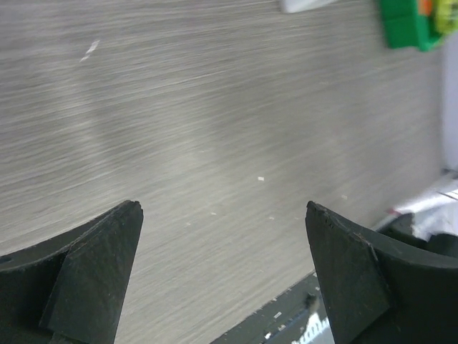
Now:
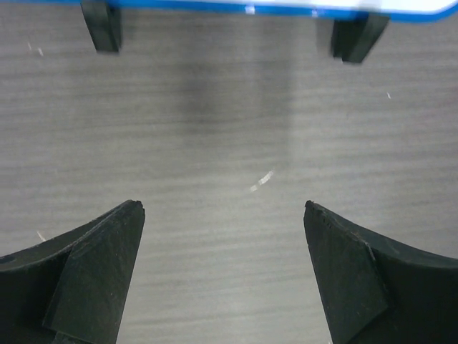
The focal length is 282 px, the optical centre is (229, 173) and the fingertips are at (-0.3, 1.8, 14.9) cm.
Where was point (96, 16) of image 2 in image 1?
out of view
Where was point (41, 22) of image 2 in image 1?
out of view
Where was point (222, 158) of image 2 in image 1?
[42, 30]
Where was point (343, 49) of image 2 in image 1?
out of view
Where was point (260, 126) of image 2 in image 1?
out of view
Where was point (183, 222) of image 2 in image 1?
[23, 103]
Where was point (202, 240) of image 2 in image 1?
[50, 121]
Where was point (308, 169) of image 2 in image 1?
[129, 35]
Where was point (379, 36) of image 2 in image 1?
out of view
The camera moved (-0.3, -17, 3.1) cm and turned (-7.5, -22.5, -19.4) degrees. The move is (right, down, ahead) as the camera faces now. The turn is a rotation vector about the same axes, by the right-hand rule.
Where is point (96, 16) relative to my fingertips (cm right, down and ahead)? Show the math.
Same point in image 1: out of view, so can't triangulate
Estimated depth ≈ 14.6 cm
Right of the camera ≈ -7.0 cm
Down from the camera ≈ -8.3 cm
From the fingertips = (right, down, depth) − fingertips = (-7.0, -8.3, 14.6) − (-0.3, 1.8, 14.9) = (-6.7, -10.1, -0.3) cm
Would the fingertips close on that exact spot? no
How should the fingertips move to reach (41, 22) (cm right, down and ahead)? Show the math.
Same point in image 1: out of view, so can't triangulate
Estimated depth ≈ 17.3 cm
Right of the camera ≈ -11.7 cm
Down from the camera ≈ -9.4 cm
From the fingertips = (right, down, depth) − fingertips = (-11.7, -9.4, 17.3) − (-0.3, 1.8, 14.9) = (-11.4, -11.2, 2.4) cm
Would the fingertips close on that exact spot? no
